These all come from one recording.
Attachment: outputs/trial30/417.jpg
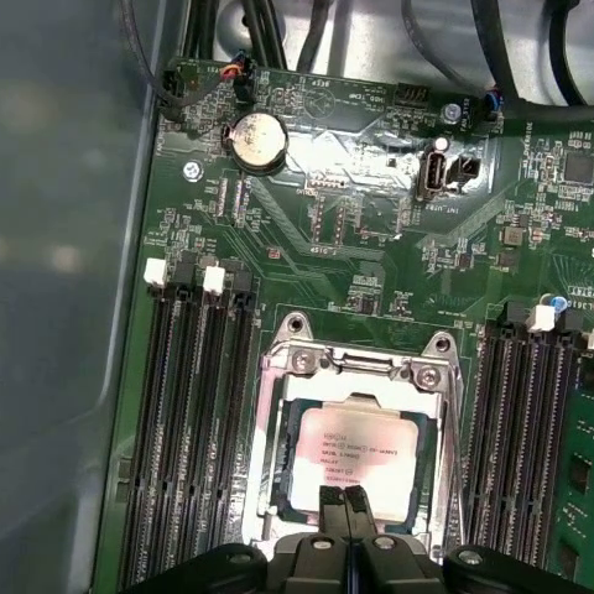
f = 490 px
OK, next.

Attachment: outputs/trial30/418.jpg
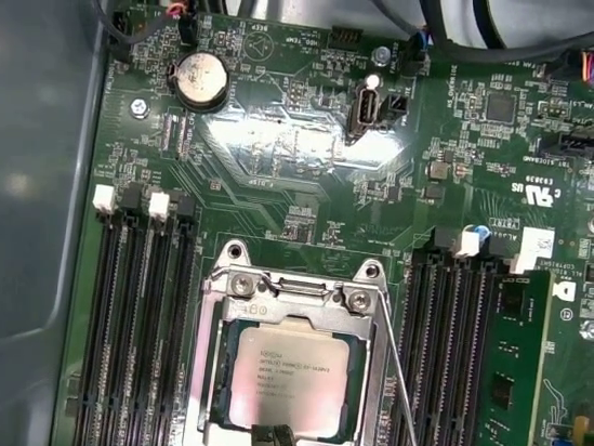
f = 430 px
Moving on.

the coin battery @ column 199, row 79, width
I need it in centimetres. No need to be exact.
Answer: 2 cm
